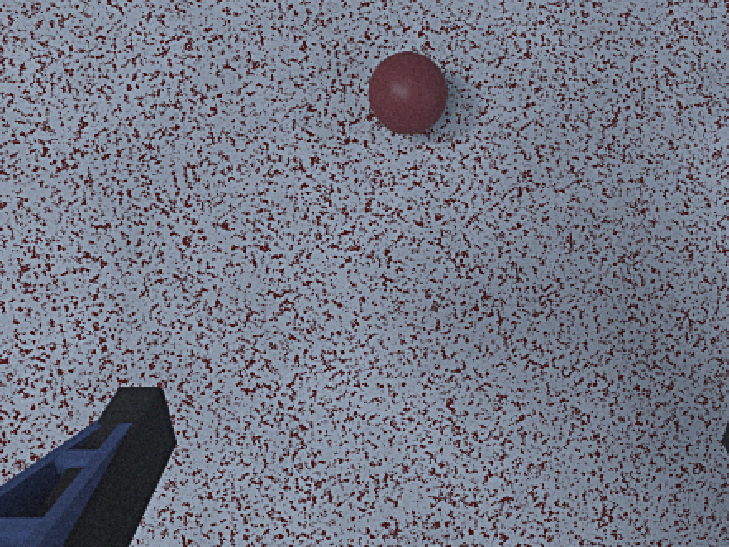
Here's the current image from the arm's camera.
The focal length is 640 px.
how far the ball @ (407, 93) from the spot at pixel (400, 22)
Use cm.
6.6 centimeters or so.
Which object lies further away from the lens, the spot at pixel (624, 23) or the ball @ (407, 93)?
The farther one is the spot at pixel (624, 23).
i need the depth for the spot at pixel (543, 323)
Use cm.
I'd say 33.2 centimeters.
quick q: the spot at pixel (600, 450) under 20 centimeters from the cam?
nope
The spot at pixel (400, 22) closer than 20 centimeters to the lens?
nope
